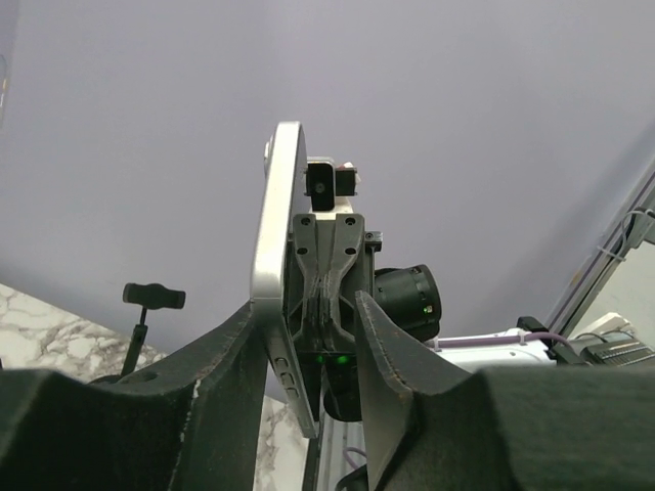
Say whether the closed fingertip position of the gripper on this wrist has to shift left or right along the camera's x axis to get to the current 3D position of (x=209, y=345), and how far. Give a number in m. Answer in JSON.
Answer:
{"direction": "left", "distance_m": 0.022}

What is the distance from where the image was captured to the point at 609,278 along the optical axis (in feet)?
2.168

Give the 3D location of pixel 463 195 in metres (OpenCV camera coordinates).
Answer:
(0.223, -0.092, 0.675)

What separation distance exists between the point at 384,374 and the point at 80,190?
2.637 ft

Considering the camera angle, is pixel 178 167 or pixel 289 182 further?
pixel 178 167

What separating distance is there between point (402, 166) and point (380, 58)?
0.170m

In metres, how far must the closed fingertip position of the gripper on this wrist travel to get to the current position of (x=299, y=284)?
0.093

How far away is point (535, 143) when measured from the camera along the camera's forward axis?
64.1 cm

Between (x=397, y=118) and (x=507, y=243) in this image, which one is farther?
(x=507, y=243)

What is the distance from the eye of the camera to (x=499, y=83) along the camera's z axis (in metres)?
0.617

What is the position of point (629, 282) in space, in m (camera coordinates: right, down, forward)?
(1.546, 0.167, 2.050)

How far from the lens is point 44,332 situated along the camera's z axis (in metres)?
0.684

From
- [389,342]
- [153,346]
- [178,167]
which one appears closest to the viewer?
[389,342]

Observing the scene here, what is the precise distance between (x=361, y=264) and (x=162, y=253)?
22.32 inches

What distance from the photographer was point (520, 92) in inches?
24.39

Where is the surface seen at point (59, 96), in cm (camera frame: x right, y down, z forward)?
(-45.9, -26.1, 67.1)

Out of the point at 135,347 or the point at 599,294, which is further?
the point at 599,294

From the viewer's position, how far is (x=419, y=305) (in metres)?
0.363

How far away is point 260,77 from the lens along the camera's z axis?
25.20 inches

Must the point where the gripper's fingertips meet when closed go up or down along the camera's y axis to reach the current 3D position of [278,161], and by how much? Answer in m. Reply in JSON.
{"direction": "up", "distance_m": 0.045}

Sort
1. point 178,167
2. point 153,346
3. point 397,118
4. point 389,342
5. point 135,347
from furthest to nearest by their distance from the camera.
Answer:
point 153,346, point 178,167, point 397,118, point 135,347, point 389,342

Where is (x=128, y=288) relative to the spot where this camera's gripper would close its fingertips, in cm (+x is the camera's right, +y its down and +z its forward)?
(-26.1, 3.2, 37.9)

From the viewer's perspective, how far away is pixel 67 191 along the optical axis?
721 millimetres

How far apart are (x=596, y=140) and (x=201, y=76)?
2.109 feet

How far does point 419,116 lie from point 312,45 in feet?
0.656

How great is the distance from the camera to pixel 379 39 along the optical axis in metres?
0.611

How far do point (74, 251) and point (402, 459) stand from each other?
2.800 ft
